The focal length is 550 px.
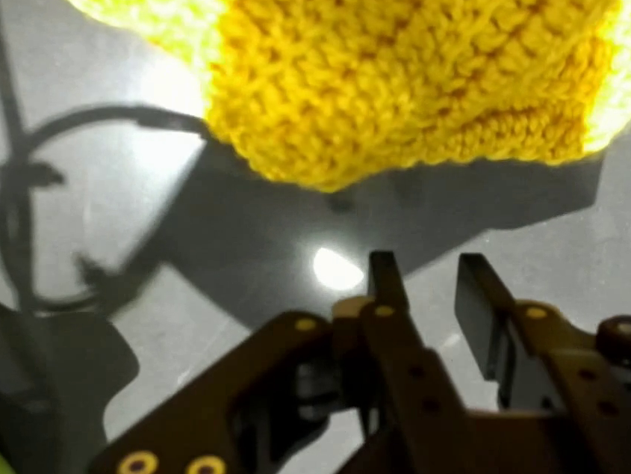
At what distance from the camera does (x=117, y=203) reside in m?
0.20

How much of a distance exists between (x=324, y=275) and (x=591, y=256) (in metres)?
0.11

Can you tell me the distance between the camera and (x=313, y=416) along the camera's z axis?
12.0 centimetres

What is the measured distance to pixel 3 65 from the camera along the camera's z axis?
0.18 m

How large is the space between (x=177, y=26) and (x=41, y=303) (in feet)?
0.40

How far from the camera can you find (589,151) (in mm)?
183

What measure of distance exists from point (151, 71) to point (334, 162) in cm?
7.7

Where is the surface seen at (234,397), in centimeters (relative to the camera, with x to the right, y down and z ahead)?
(-1.4, 2.8, 9.7)

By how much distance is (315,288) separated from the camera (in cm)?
21.6

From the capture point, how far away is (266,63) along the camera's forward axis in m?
0.14

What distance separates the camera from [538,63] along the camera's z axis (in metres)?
0.14

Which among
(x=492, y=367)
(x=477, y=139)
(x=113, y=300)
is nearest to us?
(x=492, y=367)

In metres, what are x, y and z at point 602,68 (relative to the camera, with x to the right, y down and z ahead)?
(0.091, -0.054, 0.171)

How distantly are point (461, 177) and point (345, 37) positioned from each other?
8.8 cm

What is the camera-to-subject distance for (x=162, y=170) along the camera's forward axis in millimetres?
193

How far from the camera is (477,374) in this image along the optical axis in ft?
0.78

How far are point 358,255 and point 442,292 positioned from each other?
0.131ft

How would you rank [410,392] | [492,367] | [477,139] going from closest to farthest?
1. [410,392]
2. [492,367]
3. [477,139]

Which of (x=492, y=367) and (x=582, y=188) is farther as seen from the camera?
(x=582, y=188)

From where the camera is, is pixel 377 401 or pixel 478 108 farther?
pixel 478 108

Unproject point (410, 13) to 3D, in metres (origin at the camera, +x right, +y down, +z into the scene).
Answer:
(0.024, -0.055, 0.135)

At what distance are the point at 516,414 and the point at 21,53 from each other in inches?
6.91

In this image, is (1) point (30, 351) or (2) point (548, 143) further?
(1) point (30, 351)
